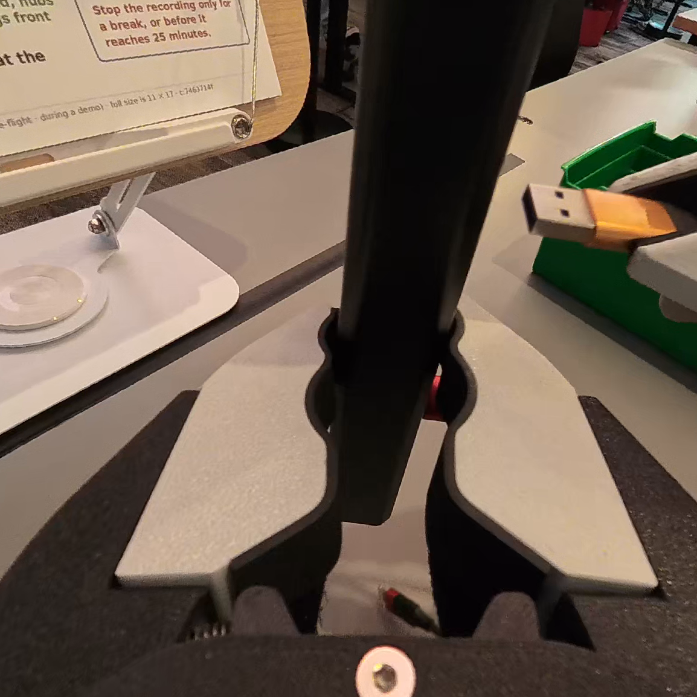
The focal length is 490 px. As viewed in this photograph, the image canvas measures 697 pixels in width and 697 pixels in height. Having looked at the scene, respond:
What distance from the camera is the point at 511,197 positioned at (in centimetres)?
53.8

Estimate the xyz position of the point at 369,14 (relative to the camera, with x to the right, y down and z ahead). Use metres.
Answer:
(0.003, -0.043, 0.062)

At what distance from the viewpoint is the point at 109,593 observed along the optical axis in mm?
64

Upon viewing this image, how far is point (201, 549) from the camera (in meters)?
0.068

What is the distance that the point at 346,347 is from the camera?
0.106 metres

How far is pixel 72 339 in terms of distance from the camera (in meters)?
0.324

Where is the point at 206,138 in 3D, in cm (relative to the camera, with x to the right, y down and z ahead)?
(-6.8, -10.3, 24.3)

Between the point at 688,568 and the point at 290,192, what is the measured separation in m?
0.472

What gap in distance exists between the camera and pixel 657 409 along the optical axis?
34.1 cm

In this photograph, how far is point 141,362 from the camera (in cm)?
32.4

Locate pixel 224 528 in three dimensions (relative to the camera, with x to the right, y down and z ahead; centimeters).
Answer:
(-1.7, 2.5, 7.0)

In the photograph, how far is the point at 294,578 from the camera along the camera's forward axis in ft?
0.240

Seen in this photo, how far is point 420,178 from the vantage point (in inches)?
2.92
